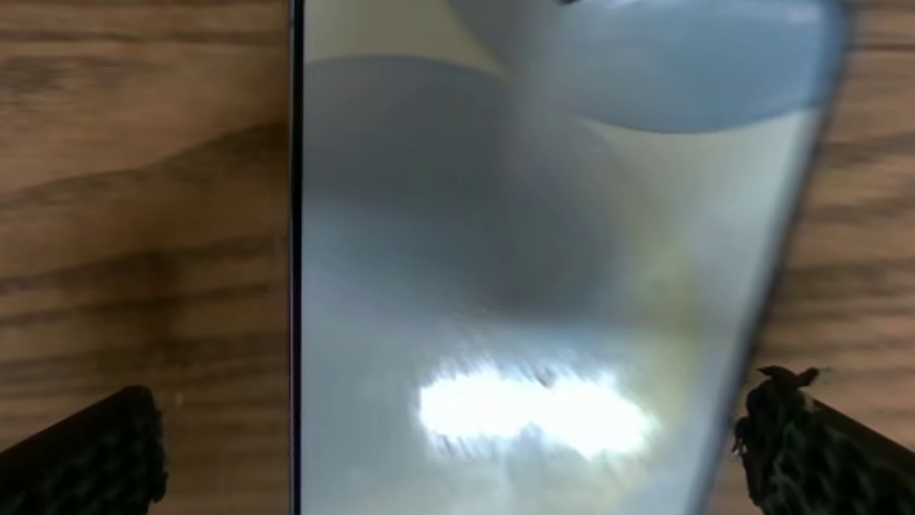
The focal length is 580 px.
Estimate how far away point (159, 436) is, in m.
0.10
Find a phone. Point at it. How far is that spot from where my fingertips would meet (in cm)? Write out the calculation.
Where the fingertips would meet: at (431, 418), depth ~ 9.5 cm
Phone: at (563, 97), depth ~ 8.4 cm
Forward = object depth - fingertip depth = 8.4 - 9.5 = -1.1 cm
Right of the fingertips ~ 1.9 cm
Down from the fingertips ~ -5.1 cm
Total distance = sqrt(forward**2 + right**2 + down**2) = sqrt((-1.1)**2 + 1.9**2 + (-5.1)**2) = 5.6 cm
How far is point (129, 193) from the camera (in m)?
0.10
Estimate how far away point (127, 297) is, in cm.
10.5
